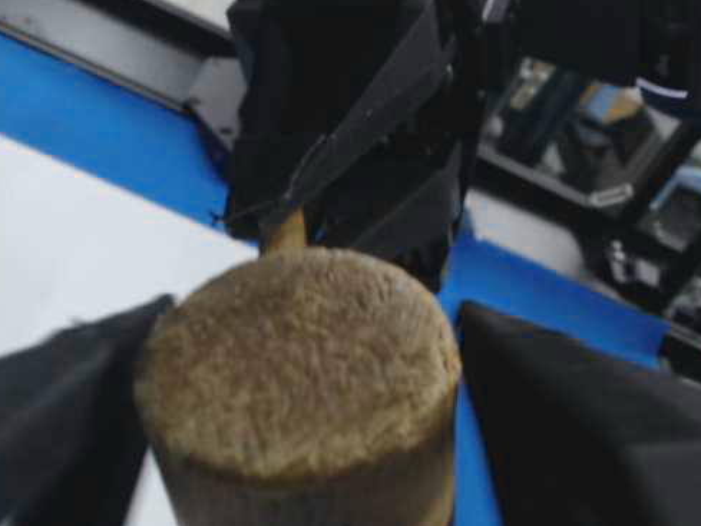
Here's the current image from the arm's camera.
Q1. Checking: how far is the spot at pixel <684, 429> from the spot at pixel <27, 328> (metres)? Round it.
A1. Roughly 0.39 metres.

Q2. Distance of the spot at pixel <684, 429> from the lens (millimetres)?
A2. Roughly 97 millimetres.

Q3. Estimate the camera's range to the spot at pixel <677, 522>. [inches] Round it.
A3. Roughly 3 inches.

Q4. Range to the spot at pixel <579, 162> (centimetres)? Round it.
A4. Roughly 271 centimetres.

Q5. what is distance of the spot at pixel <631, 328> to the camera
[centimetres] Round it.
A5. Roughly 73 centimetres.

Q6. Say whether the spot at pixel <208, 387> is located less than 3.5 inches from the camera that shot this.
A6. No.

